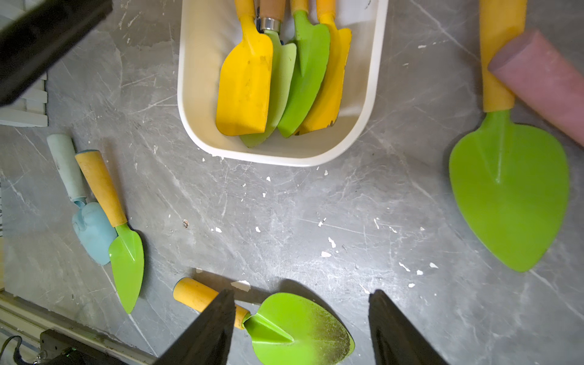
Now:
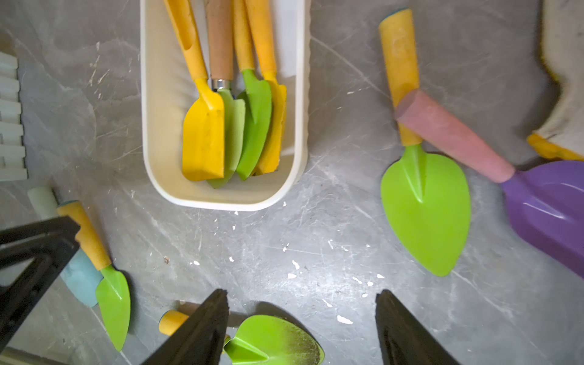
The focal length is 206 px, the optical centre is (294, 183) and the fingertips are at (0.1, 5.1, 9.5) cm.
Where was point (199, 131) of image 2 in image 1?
[237, 80]
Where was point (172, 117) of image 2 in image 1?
[211, 61]
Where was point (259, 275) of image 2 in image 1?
[288, 249]
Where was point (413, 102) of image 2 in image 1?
[529, 44]
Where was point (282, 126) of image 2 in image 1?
[341, 79]
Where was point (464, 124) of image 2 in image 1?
out of view
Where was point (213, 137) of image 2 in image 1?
[254, 87]
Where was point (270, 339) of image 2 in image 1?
[296, 321]
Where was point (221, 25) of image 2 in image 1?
out of view
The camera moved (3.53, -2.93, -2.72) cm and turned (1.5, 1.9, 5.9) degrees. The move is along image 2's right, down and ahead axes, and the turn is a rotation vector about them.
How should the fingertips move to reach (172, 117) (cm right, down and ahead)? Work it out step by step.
Same point in image 1: (211, 61)
Lens distortion: small
Without the rotation = (211, 61) rotated by (-1.5, -1.9, -5.9) degrees = (192, 76)
Parallax in y = 76 - 117 = -41 px
Pixels from centre = 76 - 183 = -107 px
Depth = (focal length * move down - pixels from centre * move ahead) / parallax = (206 * (-2.93) - (-107) * (-2.72)) / (-41) = (-603.58 - 291.04) / (-41) = -894.62 / (-41) = 21.8 cm
Right of the camera ≈ -13.0 cm
Down from the camera ≈ -6.5 cm
Offset = (right, down, depth) - fingertips = (-13.0, -6.5, 21.8) - (0.1, 5.1, 9.5) = (-13.1, -11.6, 12.3) cm
Would closing now pinch that exact spot? no
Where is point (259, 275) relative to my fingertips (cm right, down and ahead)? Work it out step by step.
Same point in image 1: (288, 249)
Lens distortion: small
Without the rotation = (288, 249) rotated by (-1.5, -1.9, -5.9) degrees = (288, 256)
Parallax in x = 288 - 259 = 29 px
Pixels from centre = 288 - 294 = -6 px
Depth = (focal length * move right - pixels from centre * move ahead) / parallax = (206 * 3.53 - (-6) * (-2.72)) / 29 = (727.18 - 16.32) / 29 = 710.86 / 29 = 24.5 cm
Right of the camera ≈ -4.2 cm
Down from the camera ≈ 10.2 cm
Offset = (right, down, depth) - fingertips = (-4.2, 10.2, 24.5) - (0.1, 5.1, 9.5) = (-4.3, 5.1, 15.0) cm
Would closing now pinch that exact spot? no
